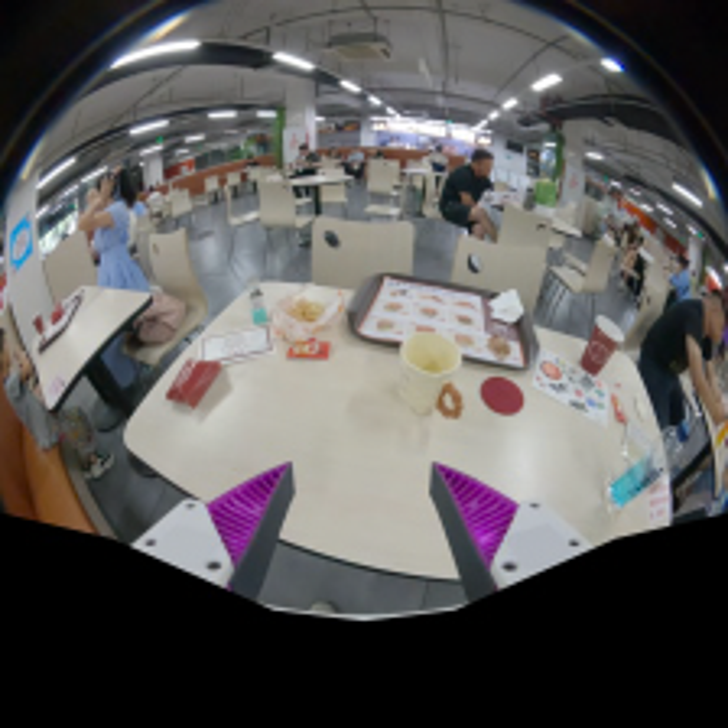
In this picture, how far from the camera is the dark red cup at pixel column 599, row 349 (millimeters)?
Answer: approx. 473 millimeters
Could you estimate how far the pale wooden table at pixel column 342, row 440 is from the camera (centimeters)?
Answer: approx. 41.6 centimeters
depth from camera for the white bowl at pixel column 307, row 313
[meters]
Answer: approx. 0.586 meters
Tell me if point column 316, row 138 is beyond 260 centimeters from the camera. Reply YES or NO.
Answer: YES
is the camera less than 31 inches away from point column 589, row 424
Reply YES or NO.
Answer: YES
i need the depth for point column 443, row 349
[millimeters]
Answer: approx. 441 millimeters
